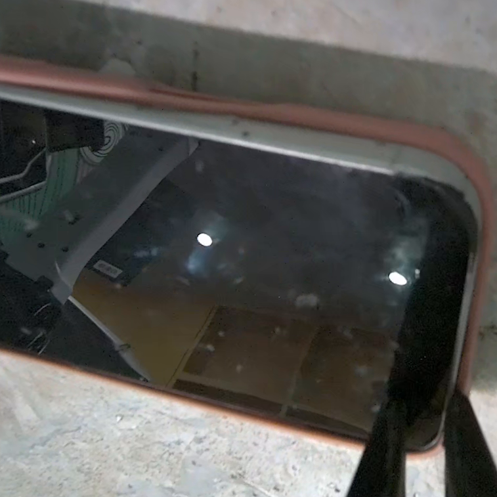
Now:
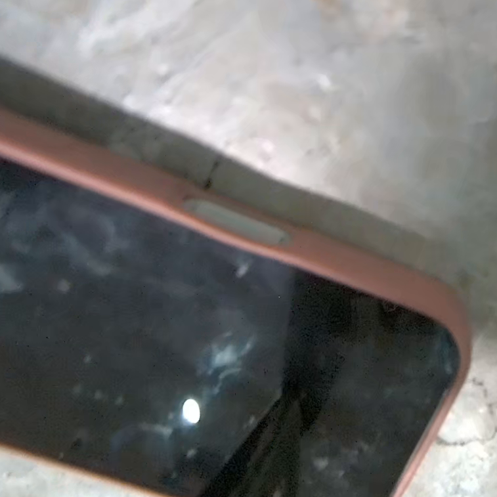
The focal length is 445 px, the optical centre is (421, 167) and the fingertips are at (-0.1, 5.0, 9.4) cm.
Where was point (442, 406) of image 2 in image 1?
[469, 287]
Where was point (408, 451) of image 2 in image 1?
[447, 347]
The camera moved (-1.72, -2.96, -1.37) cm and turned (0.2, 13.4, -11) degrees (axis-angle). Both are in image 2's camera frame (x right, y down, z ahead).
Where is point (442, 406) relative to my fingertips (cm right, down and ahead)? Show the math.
Match in image 1: (469, 287)
Lens distortion: small
Without the rotation = (469, 287) rotated by (-0.2, -13.4, 11) degrees = (341, 287)
Shift in y = 287 - 406 = -119 px
Pixels from centre = 287 - 167 = 120 px
Depth = (focal length * move down - pixels from centre * move ahead) / shift = (445 * (-2.96) - 120 * (-1.37)) / (-119) = (-1317.2 - (-164.4)) / (-119) = -1152.8 / (-119) = 9.7 cm
Right of the camera ~ 0.4 cm
Down from the camera ~ 4.9 cm
Offset = (right, down, depth) - fingertips = (0.4, 4.9, 9.7) - (-0.1, 5.0, 9.4) = (0.5, -0.1, 0.3) cm
Would the fingertips close on that exact spot? yes
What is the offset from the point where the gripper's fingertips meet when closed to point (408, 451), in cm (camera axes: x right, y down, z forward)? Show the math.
Match in image 1: (447, 347)
Lens distortion: small
Without the rotation = (447, 347) rotated by (-0.2, -13.4, 11) degrees = (306, 345)
Shift in y = 345 - 451 = -106 px
Pixels from centre = 345 - 167 = 178 px
Depth = (focal length * move down - pixels from centre * move ahead) / shift = (445 * (-2.96) - 178 * (-1.37)) / (-106) = (-1317.2 - (-243.86)) / (-106) = -1073.34 / (-106) = 10.1 cm
Right of the camera ~ -0.3 cm
Down from the camera ~ 6.0 cm
Offset = (right, down, depth) - fingertips = (-0.3, 6.0, 10.1) - (-0.1, 5.0, 9.4) = (-0.2, 1.0, 0.7) cm
Would the fingertips close on that exact spot? maybe
